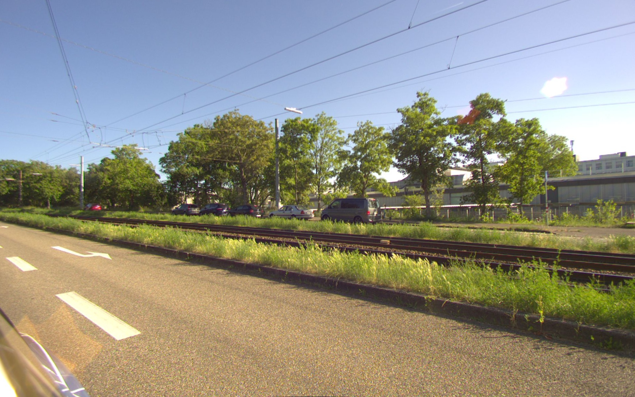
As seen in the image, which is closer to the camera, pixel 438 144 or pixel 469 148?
pixel 438 144

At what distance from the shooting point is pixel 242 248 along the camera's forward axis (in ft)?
26.4

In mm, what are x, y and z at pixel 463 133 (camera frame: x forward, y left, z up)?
(26807, -12285, 5016)

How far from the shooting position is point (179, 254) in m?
8.86

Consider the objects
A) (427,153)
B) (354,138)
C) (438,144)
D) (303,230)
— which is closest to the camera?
(303,230)

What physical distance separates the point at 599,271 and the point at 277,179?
3348cm

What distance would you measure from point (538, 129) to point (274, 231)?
19.8m

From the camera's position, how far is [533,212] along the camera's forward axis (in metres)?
45.1

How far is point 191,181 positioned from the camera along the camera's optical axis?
49619 mm

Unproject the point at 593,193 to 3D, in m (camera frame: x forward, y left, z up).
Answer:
(36.92, -31.41, 0.43)

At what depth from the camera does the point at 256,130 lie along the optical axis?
38.3 meters

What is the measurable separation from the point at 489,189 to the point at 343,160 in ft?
51.7

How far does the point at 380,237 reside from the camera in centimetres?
1372

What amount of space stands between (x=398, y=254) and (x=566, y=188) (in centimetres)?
4077

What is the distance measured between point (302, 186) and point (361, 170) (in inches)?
439

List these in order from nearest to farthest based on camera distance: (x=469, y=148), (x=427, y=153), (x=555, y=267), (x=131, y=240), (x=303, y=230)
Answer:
(x=555, y=267) < (x=131, y=240) < (x=303, y=230) < (x=427, y=153) < (x=469, y=148)

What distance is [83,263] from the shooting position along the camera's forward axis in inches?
329

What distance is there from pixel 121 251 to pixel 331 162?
1187 inches

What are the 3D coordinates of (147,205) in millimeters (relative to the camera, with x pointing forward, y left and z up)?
(65014, 32607, -1490)

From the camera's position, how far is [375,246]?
11170 mm

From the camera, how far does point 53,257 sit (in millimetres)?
9376

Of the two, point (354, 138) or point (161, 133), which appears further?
point (354, 138)

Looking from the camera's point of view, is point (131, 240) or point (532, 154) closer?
point (131, 240)
